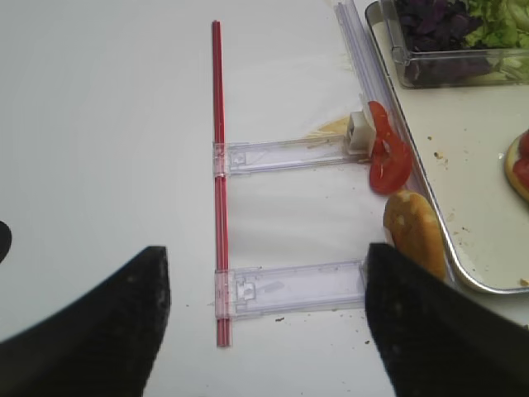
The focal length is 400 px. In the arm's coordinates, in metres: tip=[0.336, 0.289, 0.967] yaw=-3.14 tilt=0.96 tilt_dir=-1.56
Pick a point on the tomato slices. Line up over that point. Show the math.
Tomato slices: pixel (388, 156)
Where the gripper would land: (271, 379)
Error right in the picture ≈ 0.111 m
Error up in the picture ≈ 0.182 m
Picture right, in the arm's axes = (cos(yaw), sin(yaw)) = (cos(-3.14), sin(-3.14)) = (-1.000, -0.002)
Picture up, in the arm's axes = (-sin(yaw), cos(yaw)) = (0.002, -1.000)
Move = error right × picture right + error up × picture up = 0.111 × (-1.000, -0.002) + 0.182 × (0.002, -1.000) = (-0.111, -0.182) m
Target = tip + move = (0.336, 0.289) + (-0.111, -0.182) = (0.225, 0.107) m
Distance to move = √((-0.111)² + (-0.182)²) = 0.213 m
Already lined up (within 0.02 m)? 0.213 ≥ 0.02, so no
